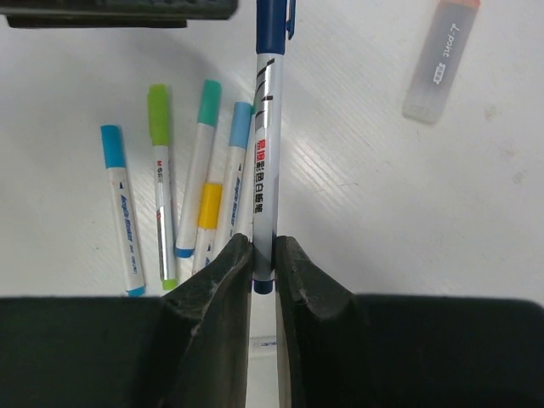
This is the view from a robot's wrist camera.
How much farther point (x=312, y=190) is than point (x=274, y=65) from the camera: four inches.
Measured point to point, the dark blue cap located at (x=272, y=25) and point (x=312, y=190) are five inches apart.
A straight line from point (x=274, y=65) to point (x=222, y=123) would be five inches long.
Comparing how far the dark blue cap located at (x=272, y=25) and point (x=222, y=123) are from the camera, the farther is point (x=222, y=123).
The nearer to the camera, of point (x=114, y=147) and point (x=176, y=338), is point (x=176, y=338).
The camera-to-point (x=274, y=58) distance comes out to five inches.
